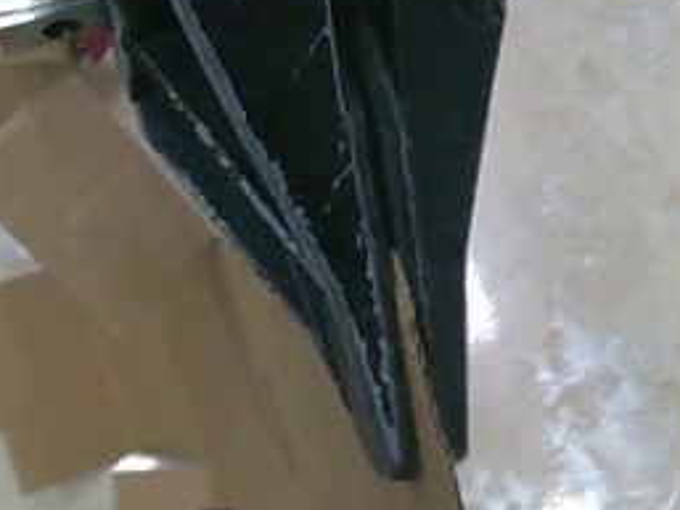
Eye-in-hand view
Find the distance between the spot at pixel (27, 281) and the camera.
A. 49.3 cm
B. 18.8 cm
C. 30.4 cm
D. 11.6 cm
A. 49.3 cm
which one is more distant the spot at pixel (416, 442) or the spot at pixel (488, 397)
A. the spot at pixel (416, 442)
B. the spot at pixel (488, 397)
B. the spot at pixel (488, 397)
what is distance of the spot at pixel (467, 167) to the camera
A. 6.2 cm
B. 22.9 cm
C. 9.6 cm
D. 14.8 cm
D. 14.8 cm
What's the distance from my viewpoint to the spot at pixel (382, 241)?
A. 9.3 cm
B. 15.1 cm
B. 15.1 cm
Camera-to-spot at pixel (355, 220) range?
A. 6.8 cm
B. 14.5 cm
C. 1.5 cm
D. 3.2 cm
B. 14.5 cm
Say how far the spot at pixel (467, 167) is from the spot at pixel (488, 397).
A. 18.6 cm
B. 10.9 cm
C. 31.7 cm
C. 31.7 cm
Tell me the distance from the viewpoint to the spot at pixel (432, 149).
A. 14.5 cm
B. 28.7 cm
A. 14.5 cm
